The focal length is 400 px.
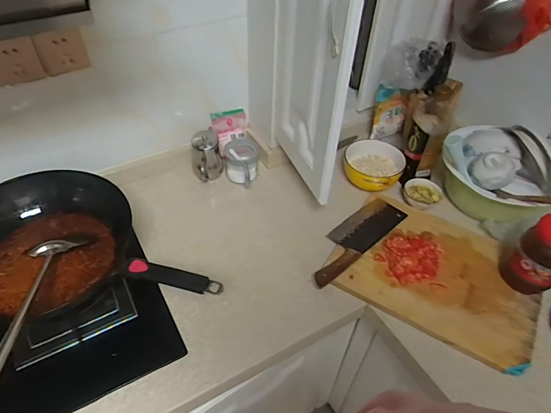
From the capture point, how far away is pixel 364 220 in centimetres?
97.7

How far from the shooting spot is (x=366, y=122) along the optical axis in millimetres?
1191

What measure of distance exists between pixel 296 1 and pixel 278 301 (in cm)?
58.7

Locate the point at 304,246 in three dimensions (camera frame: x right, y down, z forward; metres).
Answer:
(0.065, 0.093, 0.925)

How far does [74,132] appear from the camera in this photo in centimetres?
98.6

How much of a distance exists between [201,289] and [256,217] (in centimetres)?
39.6

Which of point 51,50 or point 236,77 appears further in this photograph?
point 236,77

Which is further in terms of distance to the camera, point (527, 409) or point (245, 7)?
point (245, 7)

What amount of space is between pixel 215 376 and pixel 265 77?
0.678 meters

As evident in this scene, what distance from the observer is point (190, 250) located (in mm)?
897

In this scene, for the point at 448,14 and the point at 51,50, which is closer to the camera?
the point at 51,50

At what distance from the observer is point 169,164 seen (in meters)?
1.070

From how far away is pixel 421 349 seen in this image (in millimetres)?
760

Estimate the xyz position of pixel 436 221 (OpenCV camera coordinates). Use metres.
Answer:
(0.381, 0.035, 0.974)

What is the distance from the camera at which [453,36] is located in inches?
42.69

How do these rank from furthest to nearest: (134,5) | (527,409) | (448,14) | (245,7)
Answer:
(448,14)
(245,7)
(134,5)
(527,409)

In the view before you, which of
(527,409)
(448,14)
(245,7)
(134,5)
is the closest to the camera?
(527,409)

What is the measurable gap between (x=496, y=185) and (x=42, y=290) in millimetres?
981

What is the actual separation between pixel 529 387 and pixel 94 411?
750mm

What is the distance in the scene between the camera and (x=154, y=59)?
0.912m

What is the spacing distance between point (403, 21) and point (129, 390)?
103.4cm

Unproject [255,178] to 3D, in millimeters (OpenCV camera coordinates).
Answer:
(-55, -75, 1078)

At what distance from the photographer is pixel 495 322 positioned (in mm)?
800
